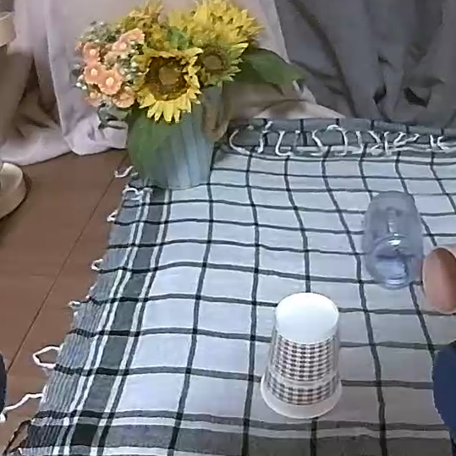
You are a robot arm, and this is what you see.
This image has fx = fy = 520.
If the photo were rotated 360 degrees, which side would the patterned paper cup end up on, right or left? right
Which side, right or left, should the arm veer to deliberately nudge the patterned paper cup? right
